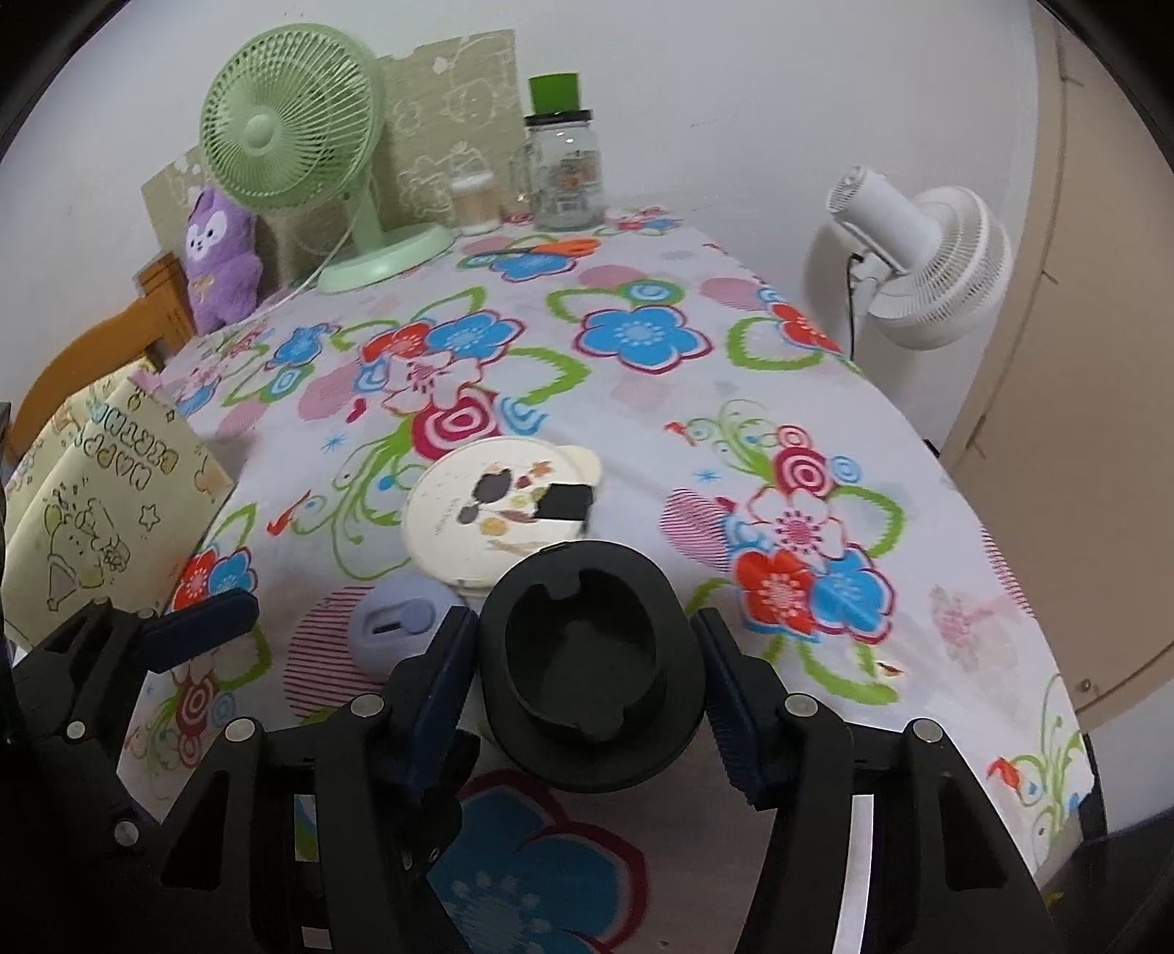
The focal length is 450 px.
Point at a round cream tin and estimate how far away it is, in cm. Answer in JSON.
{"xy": [500, 514], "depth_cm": 16.5}
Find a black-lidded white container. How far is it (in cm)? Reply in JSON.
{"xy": [588, 668], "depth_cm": 9.8}
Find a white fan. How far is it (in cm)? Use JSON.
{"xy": [925, 265], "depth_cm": 41.2}
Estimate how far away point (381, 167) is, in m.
0.429
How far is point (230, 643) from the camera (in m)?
0.143
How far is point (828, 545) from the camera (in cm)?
15.1
